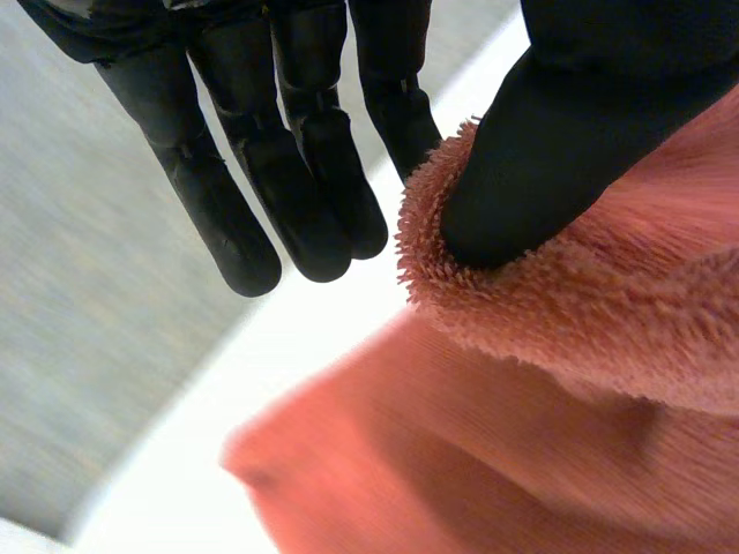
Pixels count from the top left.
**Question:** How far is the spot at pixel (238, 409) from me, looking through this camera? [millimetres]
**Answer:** Approx. 447 millimetres

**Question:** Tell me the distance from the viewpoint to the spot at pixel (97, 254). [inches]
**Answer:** Approx. 21.2 inches

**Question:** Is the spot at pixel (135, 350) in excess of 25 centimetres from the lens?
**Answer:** Yes

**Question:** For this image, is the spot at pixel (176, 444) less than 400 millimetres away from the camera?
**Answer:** No

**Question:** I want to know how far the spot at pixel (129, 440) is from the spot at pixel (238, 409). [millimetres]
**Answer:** Approx. 243 millimetres

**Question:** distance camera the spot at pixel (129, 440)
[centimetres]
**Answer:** Approx. 58.5 centimetres

